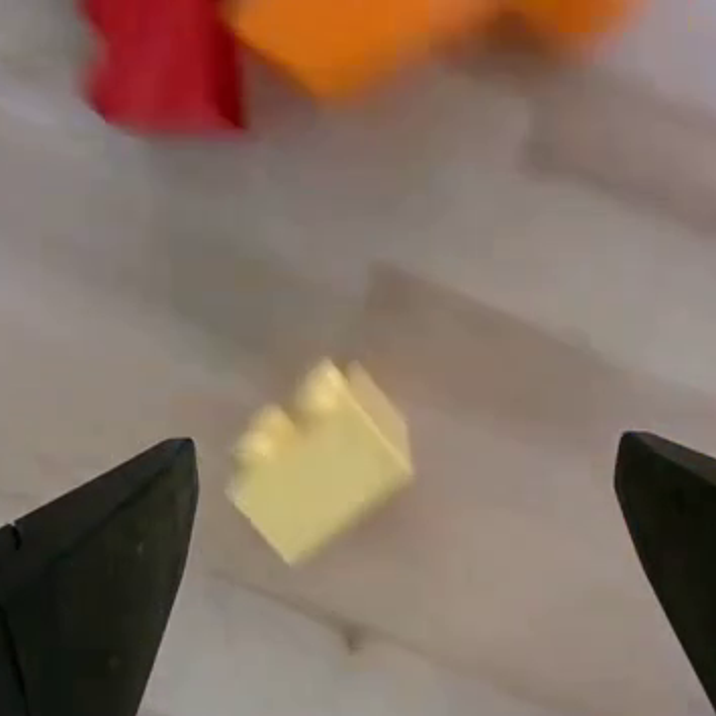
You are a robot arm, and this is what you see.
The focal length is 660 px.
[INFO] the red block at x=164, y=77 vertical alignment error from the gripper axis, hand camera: up by 6.1cm
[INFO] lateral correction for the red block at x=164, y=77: left
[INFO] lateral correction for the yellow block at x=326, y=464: left
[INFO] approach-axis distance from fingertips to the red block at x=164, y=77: 2.5cm
